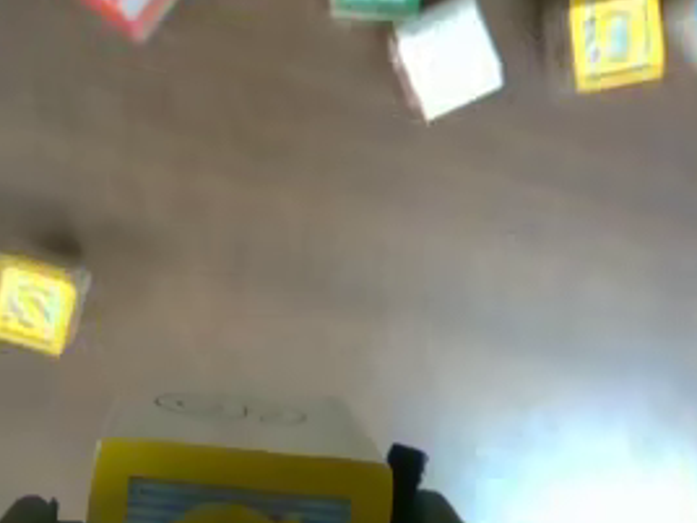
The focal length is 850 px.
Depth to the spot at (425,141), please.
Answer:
35.9 centimeters
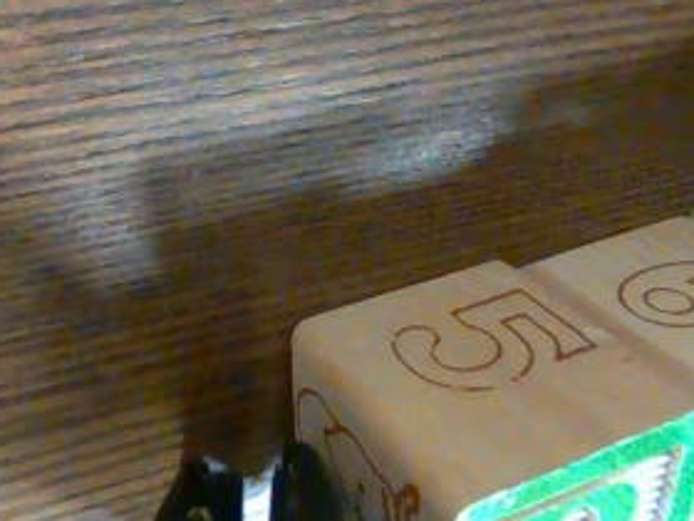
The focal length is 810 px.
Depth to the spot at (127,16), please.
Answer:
6.7 centimeters
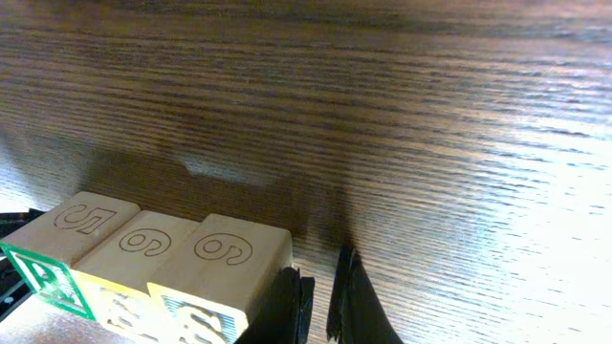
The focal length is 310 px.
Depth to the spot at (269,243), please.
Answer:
9.2 centimeters
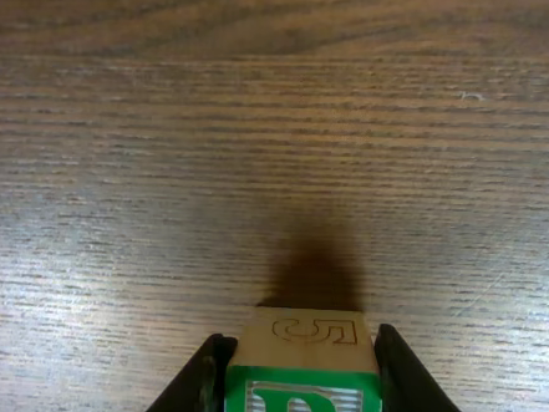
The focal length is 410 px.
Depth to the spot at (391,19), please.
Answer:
8.3 centimeters
